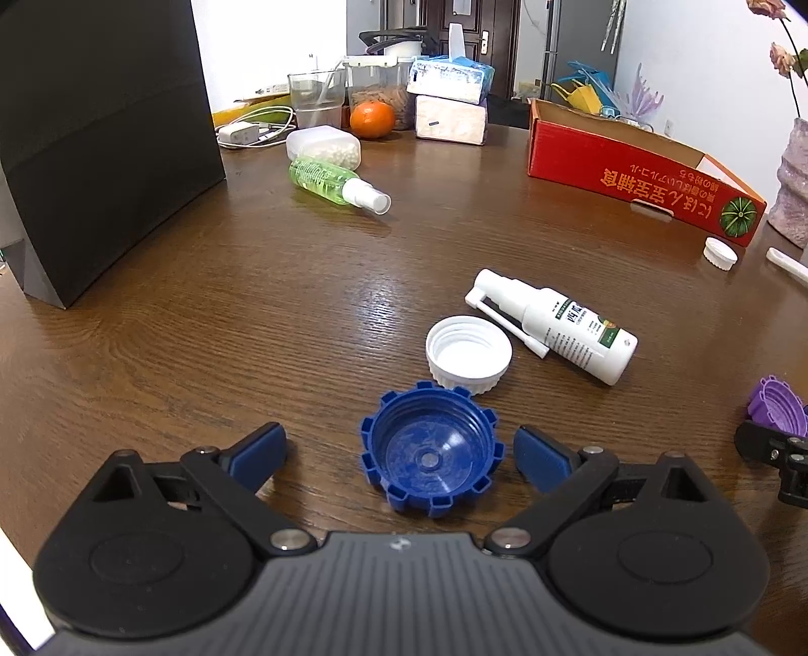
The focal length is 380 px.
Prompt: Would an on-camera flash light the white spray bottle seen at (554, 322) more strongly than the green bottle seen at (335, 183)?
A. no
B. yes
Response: B

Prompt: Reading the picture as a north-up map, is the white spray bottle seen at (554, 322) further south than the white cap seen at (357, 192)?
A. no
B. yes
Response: B

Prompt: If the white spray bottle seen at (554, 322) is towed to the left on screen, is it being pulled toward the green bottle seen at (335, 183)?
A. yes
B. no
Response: A

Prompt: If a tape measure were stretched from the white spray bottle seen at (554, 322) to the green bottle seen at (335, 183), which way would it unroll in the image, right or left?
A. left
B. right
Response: A

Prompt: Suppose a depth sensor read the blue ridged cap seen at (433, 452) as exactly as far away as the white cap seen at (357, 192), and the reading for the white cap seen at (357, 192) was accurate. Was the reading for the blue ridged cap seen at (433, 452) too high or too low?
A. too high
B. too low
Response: A

